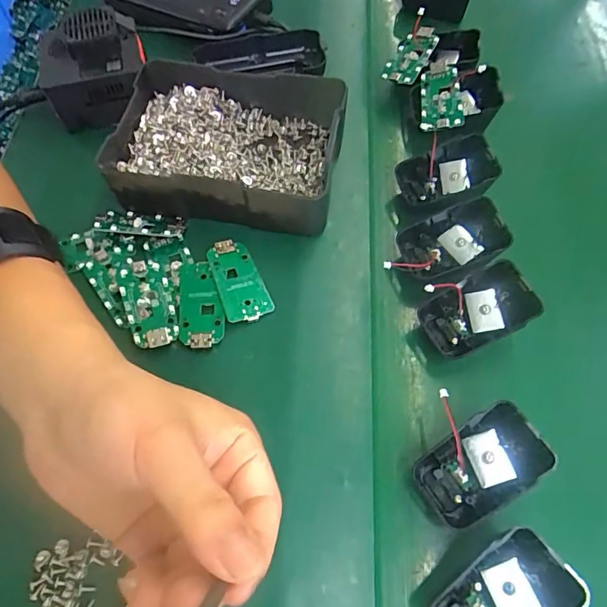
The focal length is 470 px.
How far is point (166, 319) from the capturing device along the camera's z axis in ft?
1.021

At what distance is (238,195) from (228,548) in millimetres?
226

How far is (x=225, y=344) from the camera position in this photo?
0.304 meters

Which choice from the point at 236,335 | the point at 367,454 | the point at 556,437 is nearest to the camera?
the point at 367,454

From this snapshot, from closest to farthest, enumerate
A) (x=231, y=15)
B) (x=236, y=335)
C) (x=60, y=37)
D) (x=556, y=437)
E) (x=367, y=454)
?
(x=367, y=454) → (x=236, y=335) → (x=60, y=37) → (x=231, y=15) → (x=556, y=437)

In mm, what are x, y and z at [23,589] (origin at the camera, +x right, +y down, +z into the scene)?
(-170, 173, 282)

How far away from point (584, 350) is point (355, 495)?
0.943m

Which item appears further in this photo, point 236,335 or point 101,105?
point 101,105

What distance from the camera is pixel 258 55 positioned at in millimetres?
406

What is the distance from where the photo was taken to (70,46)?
358mm

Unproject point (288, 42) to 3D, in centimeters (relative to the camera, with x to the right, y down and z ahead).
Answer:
(-1.3, -22.7, 40.7)

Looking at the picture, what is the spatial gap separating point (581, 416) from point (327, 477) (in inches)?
39.05

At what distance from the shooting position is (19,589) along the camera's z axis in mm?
282

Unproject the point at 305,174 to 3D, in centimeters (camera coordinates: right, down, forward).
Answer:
(0.1, -10.0, 36.1)

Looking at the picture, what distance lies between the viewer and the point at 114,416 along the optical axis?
7.05 inches

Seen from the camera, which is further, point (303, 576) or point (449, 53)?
point (449, 53)

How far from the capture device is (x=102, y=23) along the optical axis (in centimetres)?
36.5

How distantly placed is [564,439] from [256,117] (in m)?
1.045

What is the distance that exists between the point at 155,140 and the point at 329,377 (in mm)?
216

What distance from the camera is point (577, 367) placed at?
3.381ft

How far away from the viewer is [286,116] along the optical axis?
38.1cm

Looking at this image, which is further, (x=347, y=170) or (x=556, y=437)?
(x=556, y=437)

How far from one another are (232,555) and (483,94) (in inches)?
15.26
